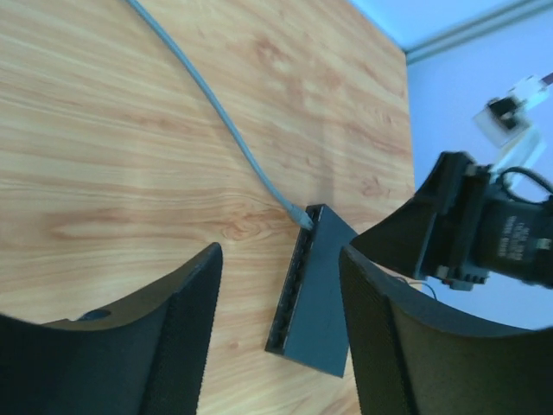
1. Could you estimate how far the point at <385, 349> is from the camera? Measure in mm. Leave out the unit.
84
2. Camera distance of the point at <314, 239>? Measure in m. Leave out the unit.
0.343
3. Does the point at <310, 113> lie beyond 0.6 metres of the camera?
No
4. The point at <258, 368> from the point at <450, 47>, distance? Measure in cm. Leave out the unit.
63.8
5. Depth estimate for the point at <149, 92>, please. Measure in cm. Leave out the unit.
25.3
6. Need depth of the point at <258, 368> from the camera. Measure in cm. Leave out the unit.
30.5
